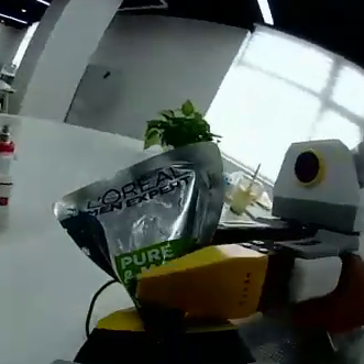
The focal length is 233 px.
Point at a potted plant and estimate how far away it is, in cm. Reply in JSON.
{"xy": [179, 125], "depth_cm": 110.5}
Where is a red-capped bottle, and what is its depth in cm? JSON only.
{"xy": [4, 169], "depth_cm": 28.2}
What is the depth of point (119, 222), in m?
0.112
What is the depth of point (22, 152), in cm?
60.0
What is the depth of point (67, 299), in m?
0.263
